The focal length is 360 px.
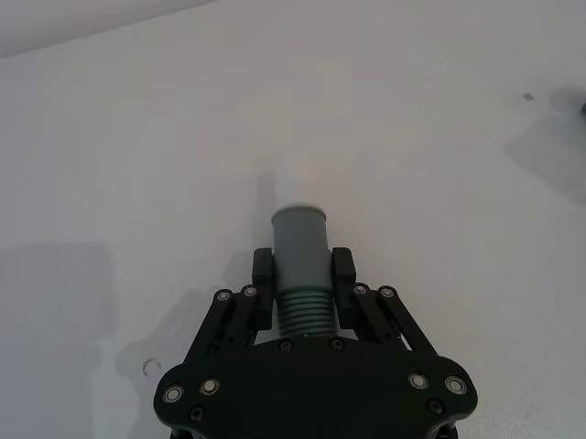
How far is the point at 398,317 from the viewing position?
132mm

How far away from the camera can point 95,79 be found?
25.0cm

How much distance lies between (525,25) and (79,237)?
339mm

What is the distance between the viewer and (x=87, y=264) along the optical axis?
0.602 ft

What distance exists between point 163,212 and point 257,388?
0.429ft

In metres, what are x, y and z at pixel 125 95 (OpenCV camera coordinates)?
(-0.113, -0.085, 0.242)

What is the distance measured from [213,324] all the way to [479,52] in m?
0.259

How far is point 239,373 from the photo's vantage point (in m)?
0.100

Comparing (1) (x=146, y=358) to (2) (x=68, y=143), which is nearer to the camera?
(1) (x=146, y=358)

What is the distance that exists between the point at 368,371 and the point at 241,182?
0.453 ft

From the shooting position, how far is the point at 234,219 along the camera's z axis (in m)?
0.198

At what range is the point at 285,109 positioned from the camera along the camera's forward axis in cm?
23.8

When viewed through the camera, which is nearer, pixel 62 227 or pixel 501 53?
pixel 62 227

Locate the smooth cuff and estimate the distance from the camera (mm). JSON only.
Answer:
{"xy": [301, 240], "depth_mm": 158}

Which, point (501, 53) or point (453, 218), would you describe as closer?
point (453, 218)

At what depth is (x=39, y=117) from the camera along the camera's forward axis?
23.0cm

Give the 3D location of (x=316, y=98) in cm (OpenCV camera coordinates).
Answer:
(1.6, -8.2, 24.2)

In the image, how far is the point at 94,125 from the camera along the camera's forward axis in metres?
0.228
